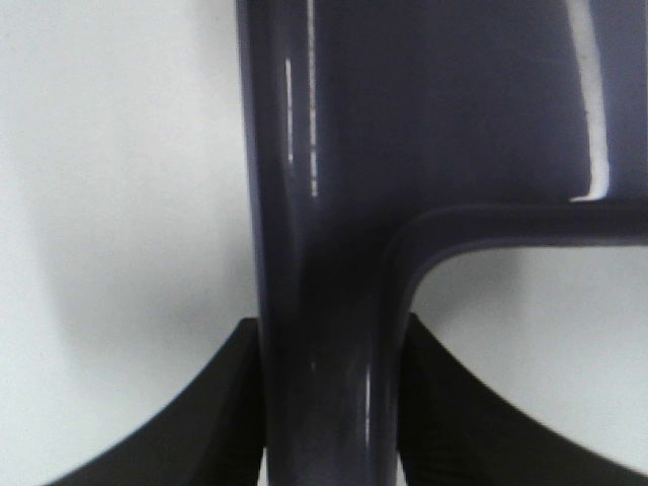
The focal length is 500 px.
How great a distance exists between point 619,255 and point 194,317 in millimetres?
106

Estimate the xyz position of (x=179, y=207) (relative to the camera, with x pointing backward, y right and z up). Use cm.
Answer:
(-12.5, -3.5, 0.3)

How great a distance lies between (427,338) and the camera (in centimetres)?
10.4

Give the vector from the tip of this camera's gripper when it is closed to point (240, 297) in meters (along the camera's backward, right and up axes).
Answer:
(-0.009, -0.021, 0.012)

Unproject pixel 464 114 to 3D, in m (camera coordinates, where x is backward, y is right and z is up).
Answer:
(-0.112, 0.032, 0.024)

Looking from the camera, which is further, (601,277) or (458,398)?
(601,277)

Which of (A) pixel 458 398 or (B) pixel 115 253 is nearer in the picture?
(A) pixel 458 398

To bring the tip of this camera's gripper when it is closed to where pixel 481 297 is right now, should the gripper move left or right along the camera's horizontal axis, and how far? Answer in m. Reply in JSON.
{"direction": "right", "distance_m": 0.039}

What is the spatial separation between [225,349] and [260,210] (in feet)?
0.114

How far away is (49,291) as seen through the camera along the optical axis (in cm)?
13.4

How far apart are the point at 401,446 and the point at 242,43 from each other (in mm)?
96

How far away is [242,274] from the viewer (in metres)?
0.128

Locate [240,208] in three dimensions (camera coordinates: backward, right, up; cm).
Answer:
(-12.2, -2.0, 0.3)

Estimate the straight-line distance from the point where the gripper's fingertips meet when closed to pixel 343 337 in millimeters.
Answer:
7

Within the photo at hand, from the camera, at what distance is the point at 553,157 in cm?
11.4

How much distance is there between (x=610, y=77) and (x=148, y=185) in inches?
4.29

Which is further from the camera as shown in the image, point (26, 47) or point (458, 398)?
point (26, 47)

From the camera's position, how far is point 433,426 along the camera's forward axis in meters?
0.087

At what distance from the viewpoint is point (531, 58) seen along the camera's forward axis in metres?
0.109

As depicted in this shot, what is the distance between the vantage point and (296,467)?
0.127 meters

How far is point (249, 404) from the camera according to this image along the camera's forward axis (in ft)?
0.322

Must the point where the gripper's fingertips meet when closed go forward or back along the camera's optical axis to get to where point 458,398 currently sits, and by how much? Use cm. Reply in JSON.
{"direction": "back", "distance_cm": 3.9}

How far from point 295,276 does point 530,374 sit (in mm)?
66

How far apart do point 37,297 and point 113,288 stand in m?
0.022

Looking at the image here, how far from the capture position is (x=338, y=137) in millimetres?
114
